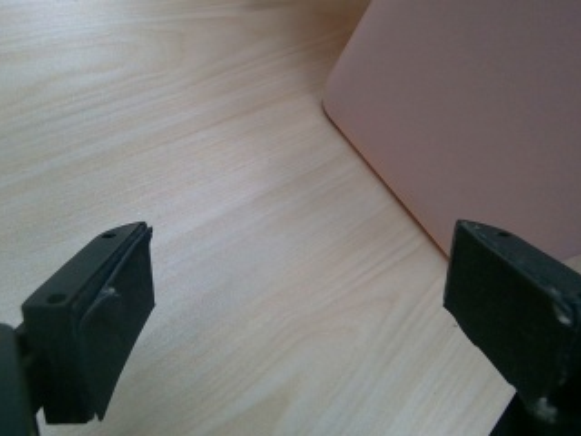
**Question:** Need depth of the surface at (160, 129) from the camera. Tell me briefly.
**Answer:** About 20.5 cm.

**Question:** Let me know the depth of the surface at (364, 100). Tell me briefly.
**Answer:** I'd estimate 23.4 cm.

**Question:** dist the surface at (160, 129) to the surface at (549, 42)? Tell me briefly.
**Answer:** Somewhere around 17.8 cm.

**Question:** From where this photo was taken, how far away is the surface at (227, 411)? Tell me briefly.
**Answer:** I'd say 15.9 cm.

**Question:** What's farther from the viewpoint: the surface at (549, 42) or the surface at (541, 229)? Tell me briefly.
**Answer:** the surface at (541, 229)

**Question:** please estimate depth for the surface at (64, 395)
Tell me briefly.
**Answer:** I'd say 6.3 cm.

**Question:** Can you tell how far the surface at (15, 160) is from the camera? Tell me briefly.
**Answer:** Somewhere near 16.7 cm.

